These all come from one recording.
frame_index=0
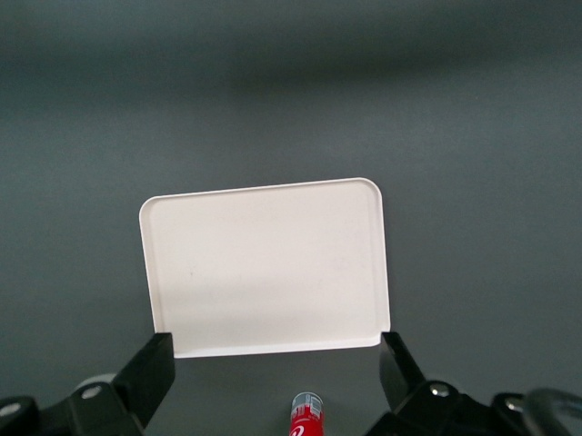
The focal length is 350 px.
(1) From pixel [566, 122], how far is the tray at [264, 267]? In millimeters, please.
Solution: 508 mm.
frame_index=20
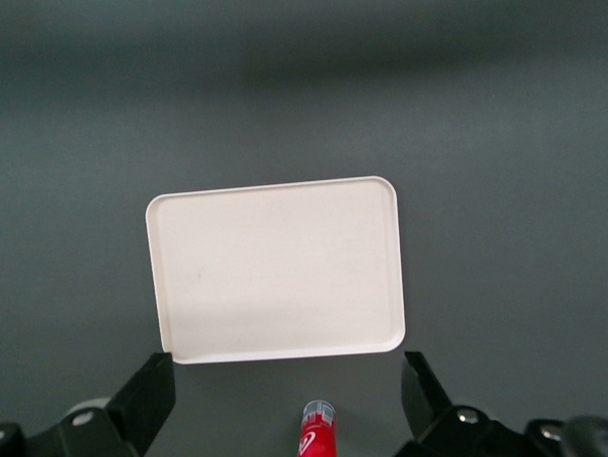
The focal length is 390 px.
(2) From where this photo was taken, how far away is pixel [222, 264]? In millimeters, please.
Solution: 604 mm.
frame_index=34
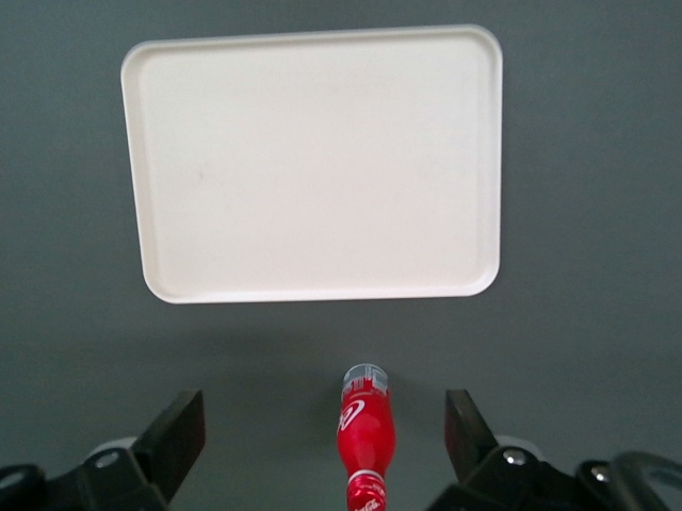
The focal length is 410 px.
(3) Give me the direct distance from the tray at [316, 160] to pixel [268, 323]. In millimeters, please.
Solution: 185 mm.
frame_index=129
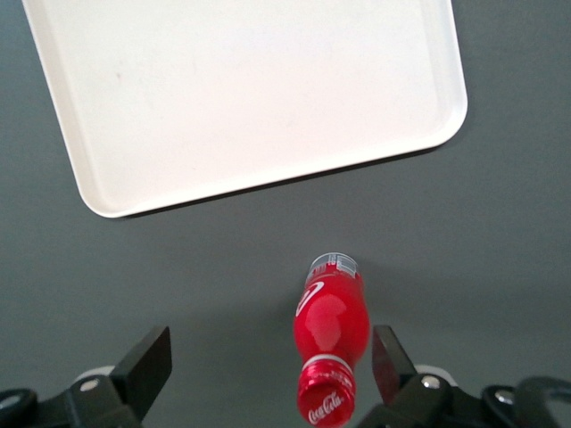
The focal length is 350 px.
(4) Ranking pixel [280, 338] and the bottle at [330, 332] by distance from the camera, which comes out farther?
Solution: Pixel [280, 338].
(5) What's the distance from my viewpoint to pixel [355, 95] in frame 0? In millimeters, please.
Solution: 529 mm.
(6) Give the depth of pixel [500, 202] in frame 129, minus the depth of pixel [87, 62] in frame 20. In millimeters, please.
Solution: -276 mm.
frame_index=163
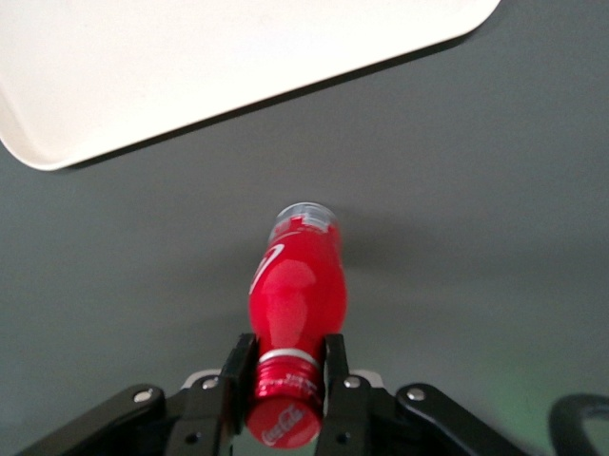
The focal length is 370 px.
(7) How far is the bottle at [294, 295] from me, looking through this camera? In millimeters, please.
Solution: 158 mm.
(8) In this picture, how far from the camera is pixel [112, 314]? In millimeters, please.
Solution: 339 mm.
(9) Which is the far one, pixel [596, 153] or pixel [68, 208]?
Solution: Pixel [68, 208].
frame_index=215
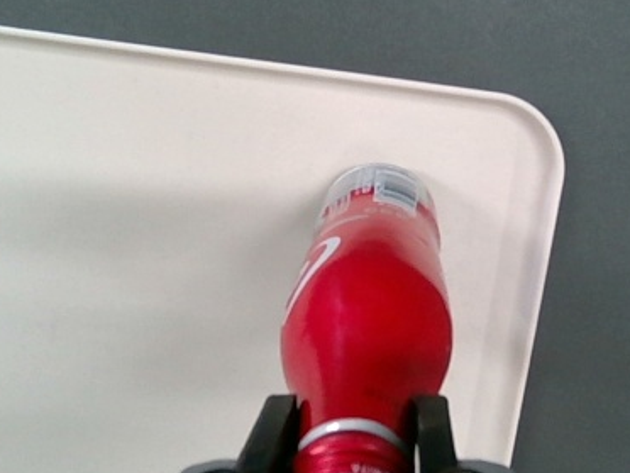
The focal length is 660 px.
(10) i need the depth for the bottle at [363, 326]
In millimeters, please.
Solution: 163 mm.
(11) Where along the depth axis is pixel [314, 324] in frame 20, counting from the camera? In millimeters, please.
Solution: 606 mm.
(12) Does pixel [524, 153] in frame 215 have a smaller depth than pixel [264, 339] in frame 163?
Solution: Nope.
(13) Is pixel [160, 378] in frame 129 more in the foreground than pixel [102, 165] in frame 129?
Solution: Yep.
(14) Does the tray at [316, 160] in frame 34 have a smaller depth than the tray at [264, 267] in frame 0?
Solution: Yep.
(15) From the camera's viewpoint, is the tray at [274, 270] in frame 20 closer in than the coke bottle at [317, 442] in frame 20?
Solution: Nope.
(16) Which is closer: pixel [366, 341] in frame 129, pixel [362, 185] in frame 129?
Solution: Pixel [366, 341] in frame 129.
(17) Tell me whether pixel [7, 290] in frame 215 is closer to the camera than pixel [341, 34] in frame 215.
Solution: Nope.
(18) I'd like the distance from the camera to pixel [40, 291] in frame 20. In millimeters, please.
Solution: 625 mm.
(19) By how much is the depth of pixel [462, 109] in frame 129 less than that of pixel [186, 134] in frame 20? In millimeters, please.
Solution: 289 mm.
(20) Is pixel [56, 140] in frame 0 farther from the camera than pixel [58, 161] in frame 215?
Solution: Yep.
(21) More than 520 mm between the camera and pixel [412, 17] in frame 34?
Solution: Nope.
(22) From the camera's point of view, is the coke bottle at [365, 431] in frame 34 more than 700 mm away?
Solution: Nope.
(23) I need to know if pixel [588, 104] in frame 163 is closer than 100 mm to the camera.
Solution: Nope.
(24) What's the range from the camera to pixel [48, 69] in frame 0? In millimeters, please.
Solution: 546 mm.
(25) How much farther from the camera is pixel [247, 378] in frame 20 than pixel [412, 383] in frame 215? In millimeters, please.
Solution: 465 mm.
